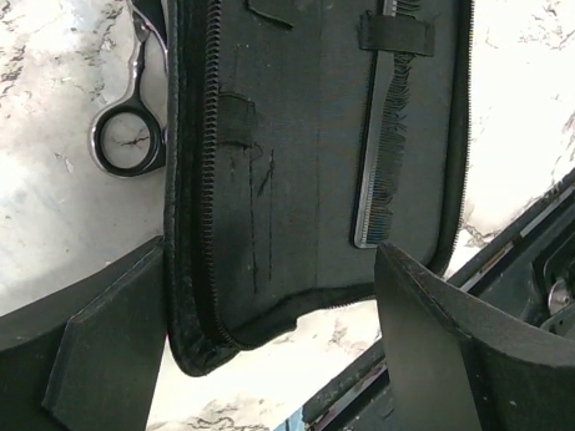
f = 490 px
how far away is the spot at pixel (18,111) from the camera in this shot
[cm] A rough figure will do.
Around 16 cm
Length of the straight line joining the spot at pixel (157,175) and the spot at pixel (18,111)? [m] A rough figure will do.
Around 0.05 m
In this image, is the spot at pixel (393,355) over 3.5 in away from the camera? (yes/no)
Yes
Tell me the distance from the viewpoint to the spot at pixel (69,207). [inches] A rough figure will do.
Around 7 in
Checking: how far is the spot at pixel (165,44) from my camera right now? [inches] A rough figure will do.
Around 7 in
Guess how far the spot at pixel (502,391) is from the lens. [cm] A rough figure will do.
Around 6 cm
